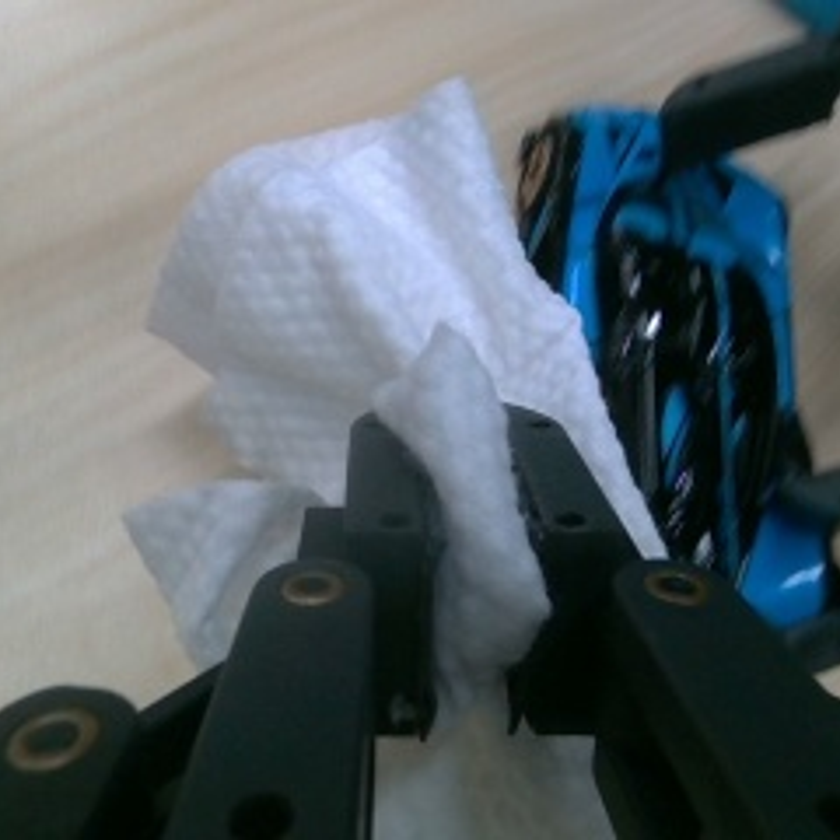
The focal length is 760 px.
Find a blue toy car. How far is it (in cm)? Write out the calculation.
Position in the image: (659, 250)
Opposite edges: (599, 109), (826, 586)
Apparent span = √((826 - 599)² + (586 - 109)²) = 528 px
Actual span ≈ 12.7 cm
Depth = focal length × actual span / apparent span = 760 × 12.7 / 528 = 18.3 cm
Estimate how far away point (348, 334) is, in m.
0.096
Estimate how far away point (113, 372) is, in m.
0.156
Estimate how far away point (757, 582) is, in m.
0.149
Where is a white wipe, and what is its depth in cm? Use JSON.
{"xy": [355, 299], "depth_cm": 9.4}
